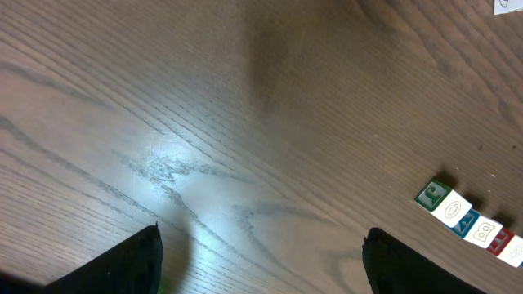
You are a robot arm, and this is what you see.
Input: how far r the fingers from the block at (485, 229)
Measure in millimetres. Number only.
Output: 281
